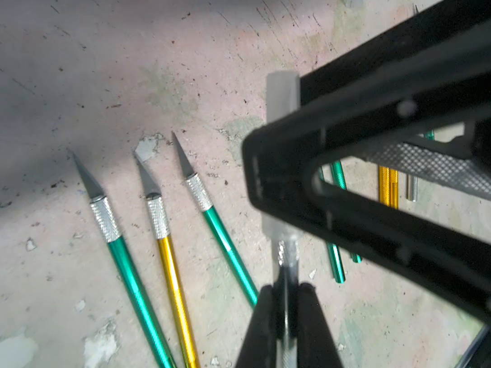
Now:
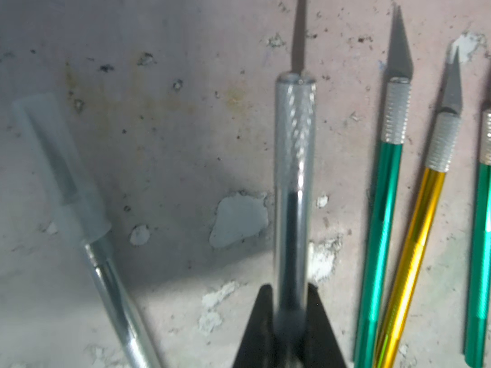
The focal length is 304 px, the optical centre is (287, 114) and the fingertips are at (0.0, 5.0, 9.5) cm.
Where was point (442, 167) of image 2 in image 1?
[162, 233]
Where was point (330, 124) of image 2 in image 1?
[57, 251]
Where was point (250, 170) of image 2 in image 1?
out of view
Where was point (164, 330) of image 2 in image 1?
out of view
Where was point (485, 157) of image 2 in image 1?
[200, 207]
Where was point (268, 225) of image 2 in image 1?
[38, 348]
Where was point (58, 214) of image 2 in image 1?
out of view
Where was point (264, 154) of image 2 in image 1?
[7, 302]
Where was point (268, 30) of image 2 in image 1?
out of view
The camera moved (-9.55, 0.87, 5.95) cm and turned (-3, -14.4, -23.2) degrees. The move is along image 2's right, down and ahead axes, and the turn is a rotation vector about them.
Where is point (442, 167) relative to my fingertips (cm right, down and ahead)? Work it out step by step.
In image 1: (162, 233)
Lens distortion: small
Without the rotation = (162, 233) rotated by (3, 14.4, 23.2) degrees = (214, 168)
Shift in x = 214 - 442 = -228 px
Pixels from centre = 214 - 287 = -73 px
Depth = (focal length * move right - pixels from centre * move ahead) / shift = (304 * (-9.55) - (-73) * 5.95) / (-228) = (-2903.2 - (-434.35)) / (-228) = -2468.85 / (-228) = 10.8 cm
Right of the camera = (x - centre x) * depth / focal length = (442 - 287) * 10.8 / 304 = 5.5 cm
Down from the camera = (y - centre y) * depth / focal length = (167 - 114) * 10.8 / 304 = 1.9 cm
From the fingertips = (right, down, depth) - fingertips = (5.5, 1.9, 10.8) - (0.0, 5.0, 9.5) = (5.5, -3.1, 1.3) cm
Between the fingers? no
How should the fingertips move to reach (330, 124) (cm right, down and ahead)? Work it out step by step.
In image 1: (57, 251)
Lens distortion: small
Without the rotation = (57, 251) rotated by (3, 14.4, 23.2) degrees = (135, 143)
Shift in x = 135 - 330 = -195 px
Pixels from centre = 135 - 287 = -152 px
Depth = (focal length * move right - pixels from centre * move ahead) / shift = (304 * (-9.55) - (-152) * 5.95) / (-195) = (-2903.2 - (-904.4)) / (-195) = -1998.8 / (-195) = 10.3 cm
Right of the camera = (x - centre x) * depth / focal length = (330 - 287) * 10.3 / 304 = 1.5 cm
Down from the camera = (y - centre y) * depth / focal length = (124 - 114) * 10.3 / 304 = 0.3 cm
From the fingertips = (right, down, depth) - fingertips = (1.5, 0.3, 10.3) - (0.0, 5.0, 9.5) = (1.5, -4.7, 0.8) cm
Between the fingers? no
